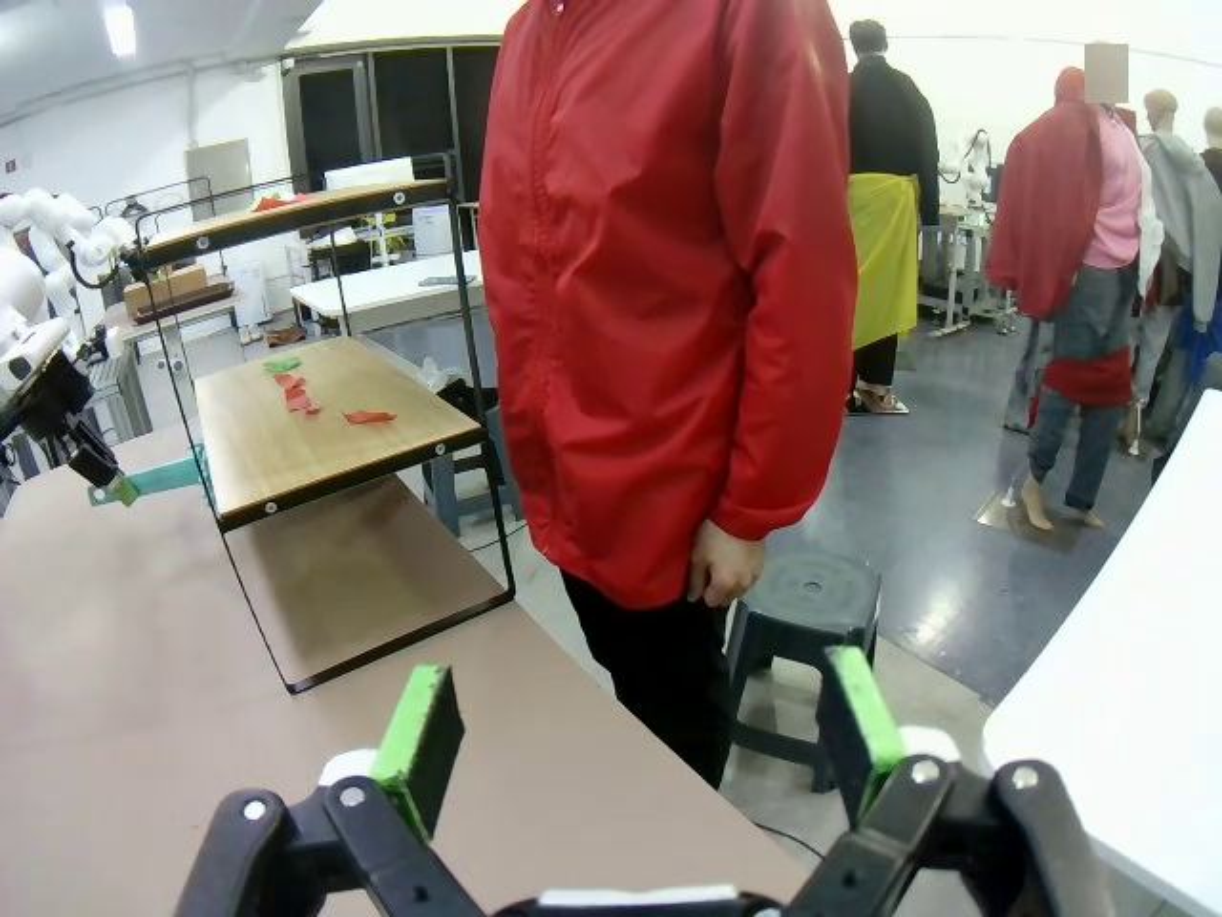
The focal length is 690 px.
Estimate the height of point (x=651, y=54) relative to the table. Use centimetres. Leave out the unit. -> 43.6
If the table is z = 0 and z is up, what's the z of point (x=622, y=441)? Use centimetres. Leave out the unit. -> 8.9
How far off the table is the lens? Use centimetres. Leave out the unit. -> 36.0
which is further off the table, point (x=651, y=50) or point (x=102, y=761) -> point (x=651, y=50)
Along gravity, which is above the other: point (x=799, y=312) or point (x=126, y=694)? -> point (x=799, y=312)
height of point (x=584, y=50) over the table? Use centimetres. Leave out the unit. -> 45.0
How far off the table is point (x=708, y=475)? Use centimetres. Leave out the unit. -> 5.1
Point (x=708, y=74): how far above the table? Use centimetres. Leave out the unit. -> 41.5
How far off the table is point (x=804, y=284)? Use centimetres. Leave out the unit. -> 24.4
